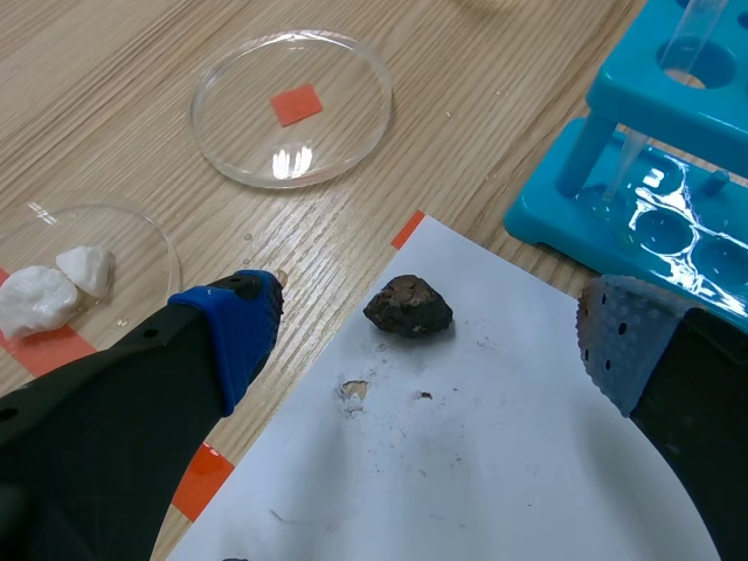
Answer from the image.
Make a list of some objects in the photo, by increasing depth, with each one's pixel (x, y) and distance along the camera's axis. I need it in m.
clear test tube: [700, 18], 0.110 m
dark brown rock: [407, 306], 0.146 m
white paper sheet: [489, 437], 0.147 m
orange tape piece: [206, 473], 0.148 m
blue test tube rack: [677, 224], 0.160 m
orange tape piece: [40, 354], 0.167 m
clear petri dish: [146, 270], 0.180 m
orange tape piece: [403, 235], 0.180 m
clear petri dish: [235, 123], 0.210 m
orange tape piece: [290, 106], 0.212 m

